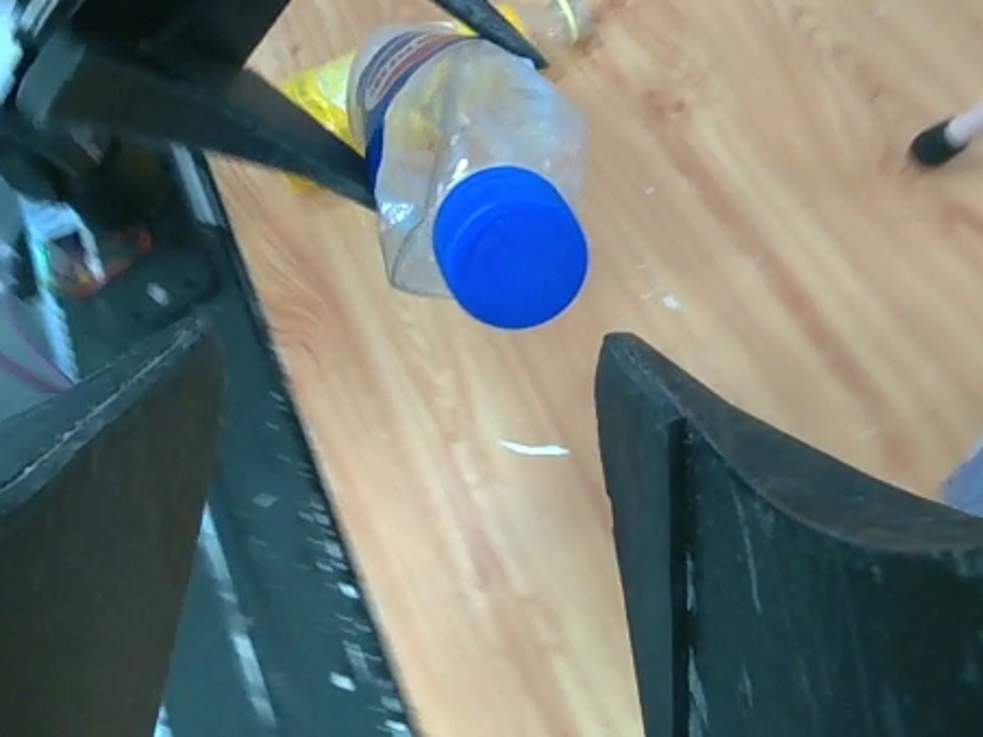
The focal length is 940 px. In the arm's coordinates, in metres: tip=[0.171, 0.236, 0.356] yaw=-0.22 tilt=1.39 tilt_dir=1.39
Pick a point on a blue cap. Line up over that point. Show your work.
Blue cap: at (507, 225)
Spot straight below the gripper: (619, 610)
Offset right in the image ~ 0.013 m (measured parallel to the ground, though from here the point appears left of the landing spot)
Offset up in the image ~ 0.034 m
Image right, in the arm's axes = (cos(yaw), sin(yaw)) = (cos(-0.22), sin(-0.22)) = (0.976, -0.218)
Image up, in the arm's axes = (-sin(yaw), cos(yaw)) = (0.218, 0.976)
Move = offset right * image right + offset up * image up = 0.013 * (0.976, -0.218) + 0.034 * (0.218, 0.976) = (0.020, 0.030) m
Target = tip + move = (0.171, 0.236) + (0.020, 0.030) = (0.191, 0.266) m
Distance to move = sqrt(0.020**2 + 0.030**2) = 0.036 m
Lined up to begin with (within 0.02 m)? 0.036 >= 0.02, so no
